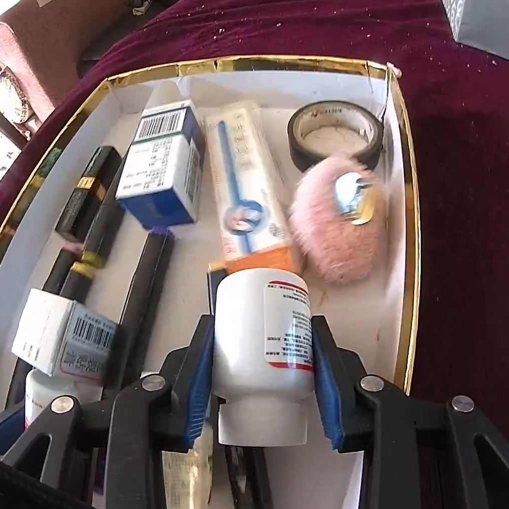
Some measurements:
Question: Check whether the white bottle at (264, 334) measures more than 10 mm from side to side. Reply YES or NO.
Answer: YES.

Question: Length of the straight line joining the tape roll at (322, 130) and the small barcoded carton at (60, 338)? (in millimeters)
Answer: 185

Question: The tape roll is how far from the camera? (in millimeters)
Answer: 186

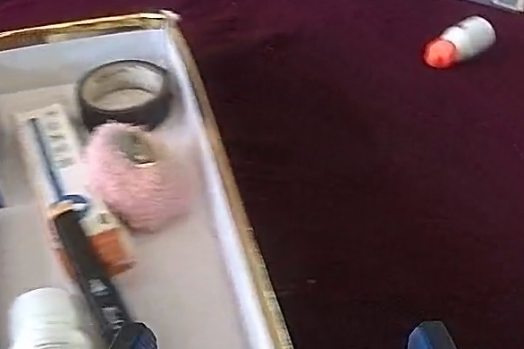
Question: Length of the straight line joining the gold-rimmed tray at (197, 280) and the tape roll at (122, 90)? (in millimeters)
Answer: 152

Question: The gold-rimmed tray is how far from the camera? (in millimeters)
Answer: 238

